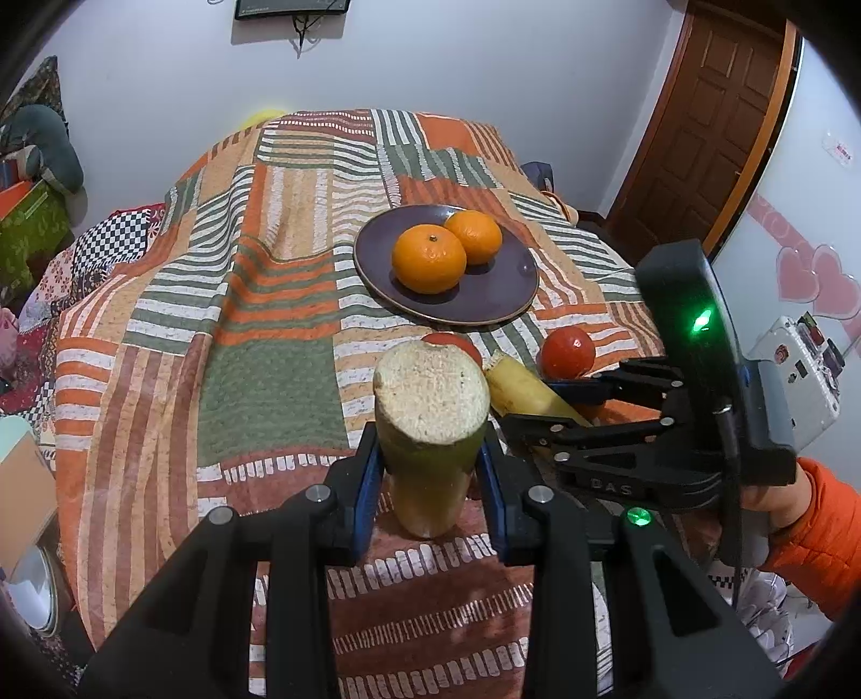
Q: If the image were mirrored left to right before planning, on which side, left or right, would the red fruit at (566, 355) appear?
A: left
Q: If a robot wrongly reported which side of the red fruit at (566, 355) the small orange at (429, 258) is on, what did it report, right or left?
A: right
